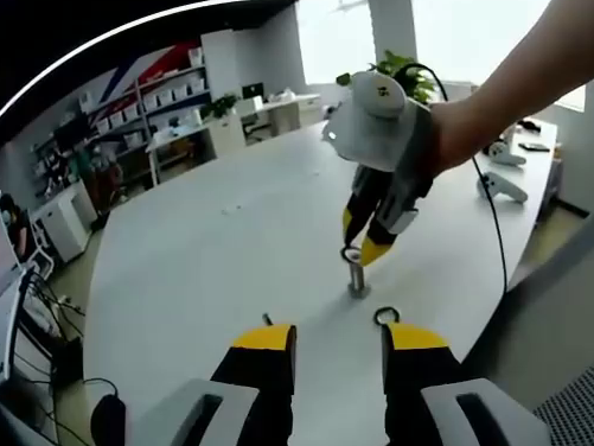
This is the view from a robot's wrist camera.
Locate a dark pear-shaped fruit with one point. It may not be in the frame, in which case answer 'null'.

null

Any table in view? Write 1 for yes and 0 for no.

1

